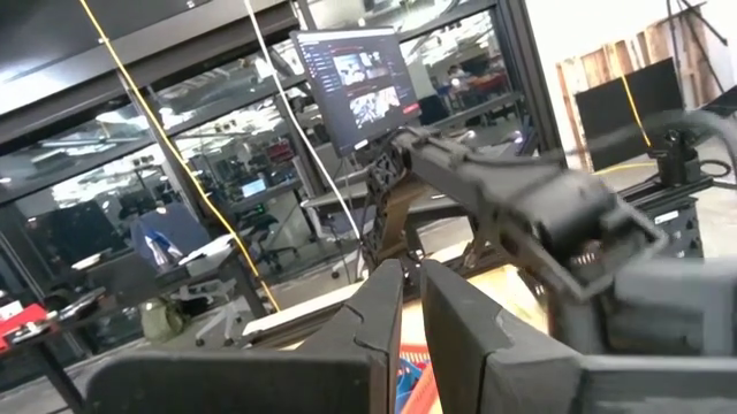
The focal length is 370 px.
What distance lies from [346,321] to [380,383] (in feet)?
0.089

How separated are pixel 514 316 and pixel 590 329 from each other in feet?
0.648

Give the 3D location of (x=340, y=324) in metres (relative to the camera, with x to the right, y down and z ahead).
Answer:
(-0.006, 0.021, 0.067)

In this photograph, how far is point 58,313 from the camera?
68.80 inches

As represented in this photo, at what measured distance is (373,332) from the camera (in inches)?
2.52

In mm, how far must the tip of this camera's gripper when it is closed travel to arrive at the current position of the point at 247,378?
77

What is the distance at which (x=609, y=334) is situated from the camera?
0.224m

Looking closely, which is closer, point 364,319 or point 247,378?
point 247,378

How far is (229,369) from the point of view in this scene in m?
0.036

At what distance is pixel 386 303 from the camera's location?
0.249 feet

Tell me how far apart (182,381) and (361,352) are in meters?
0.027

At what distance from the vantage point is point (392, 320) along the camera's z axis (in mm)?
69

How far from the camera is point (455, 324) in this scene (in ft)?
0.241

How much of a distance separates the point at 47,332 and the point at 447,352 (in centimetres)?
220.7

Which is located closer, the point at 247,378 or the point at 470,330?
the point at 247,378

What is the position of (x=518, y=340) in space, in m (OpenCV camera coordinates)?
(0.024, 0.022, 0.062)

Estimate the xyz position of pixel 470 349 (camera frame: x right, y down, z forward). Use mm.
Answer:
(17, 24, 65)

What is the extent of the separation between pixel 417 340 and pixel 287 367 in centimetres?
55.3

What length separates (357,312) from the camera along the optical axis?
7.2 cm

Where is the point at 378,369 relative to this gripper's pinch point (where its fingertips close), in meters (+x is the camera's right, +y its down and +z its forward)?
(-0.009, -0.001, -0.069)

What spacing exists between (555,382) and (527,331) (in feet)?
0.084

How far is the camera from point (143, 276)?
1.884 m

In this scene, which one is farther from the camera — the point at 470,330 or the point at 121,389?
the point at 470,330
